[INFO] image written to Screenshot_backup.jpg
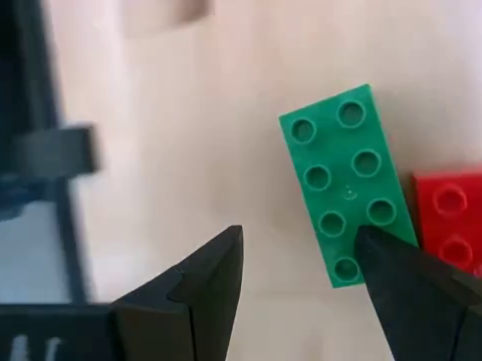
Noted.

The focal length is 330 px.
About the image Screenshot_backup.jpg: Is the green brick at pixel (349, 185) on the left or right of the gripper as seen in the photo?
right
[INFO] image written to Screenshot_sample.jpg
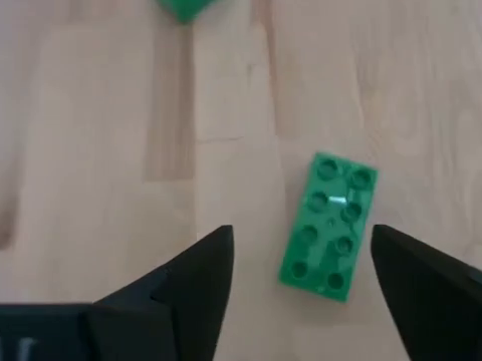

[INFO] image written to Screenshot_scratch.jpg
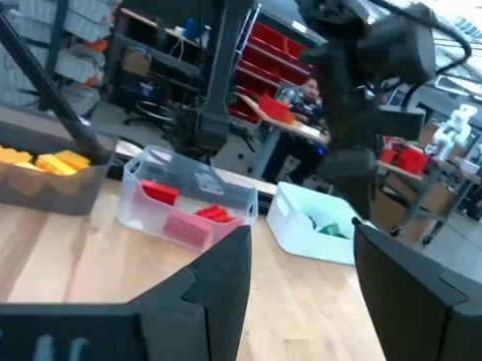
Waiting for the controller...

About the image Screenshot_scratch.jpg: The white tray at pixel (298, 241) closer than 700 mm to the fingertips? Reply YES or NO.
YES
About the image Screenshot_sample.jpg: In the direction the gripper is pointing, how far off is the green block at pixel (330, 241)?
Approximately 29 mm.
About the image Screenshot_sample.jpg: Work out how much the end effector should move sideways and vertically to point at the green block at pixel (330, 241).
The move is 15 mm right and 18 mm down.
